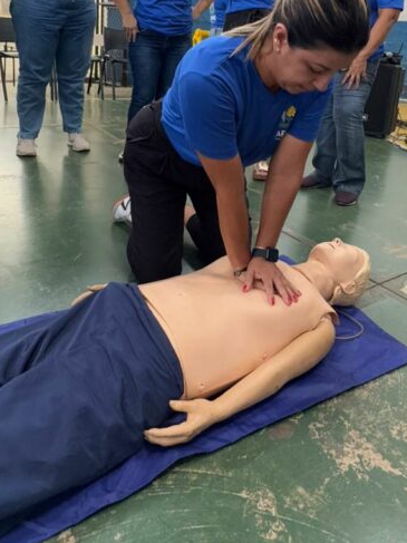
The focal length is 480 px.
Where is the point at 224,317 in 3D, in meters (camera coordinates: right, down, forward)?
(0.05, 0.08, 1.09)

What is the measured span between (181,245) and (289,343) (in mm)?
600

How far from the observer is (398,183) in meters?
3.01

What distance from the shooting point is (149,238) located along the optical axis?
1.58 metres

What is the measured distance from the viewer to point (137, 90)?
8.61 ft

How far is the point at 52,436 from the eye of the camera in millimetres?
894

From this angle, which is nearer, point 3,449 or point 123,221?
point 3,449

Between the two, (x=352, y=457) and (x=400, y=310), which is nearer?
(x=352, y=457)

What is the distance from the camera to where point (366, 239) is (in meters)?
2.13

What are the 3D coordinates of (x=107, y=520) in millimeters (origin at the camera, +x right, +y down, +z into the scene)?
(-157, 402, 960)

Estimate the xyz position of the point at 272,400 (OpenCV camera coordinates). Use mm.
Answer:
(167, 279, 1204)

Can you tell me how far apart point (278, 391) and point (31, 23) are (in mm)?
2383

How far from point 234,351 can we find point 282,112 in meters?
0.65

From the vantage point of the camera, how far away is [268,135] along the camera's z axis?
132 centimetres

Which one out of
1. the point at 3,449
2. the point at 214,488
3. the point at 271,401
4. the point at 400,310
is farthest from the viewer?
the point at 400,310

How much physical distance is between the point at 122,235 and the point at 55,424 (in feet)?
3.86

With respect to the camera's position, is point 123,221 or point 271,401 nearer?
point 271,401

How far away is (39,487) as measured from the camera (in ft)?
2.85

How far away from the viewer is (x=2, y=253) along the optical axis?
180cm

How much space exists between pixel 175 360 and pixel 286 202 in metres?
0.56

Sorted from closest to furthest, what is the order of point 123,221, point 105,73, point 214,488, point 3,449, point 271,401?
point 3,449 → point 214,488 → point 271,401 → point 123,221 → point 105,73

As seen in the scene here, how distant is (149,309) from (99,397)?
20 centimetres

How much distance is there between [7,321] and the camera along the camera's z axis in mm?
1463
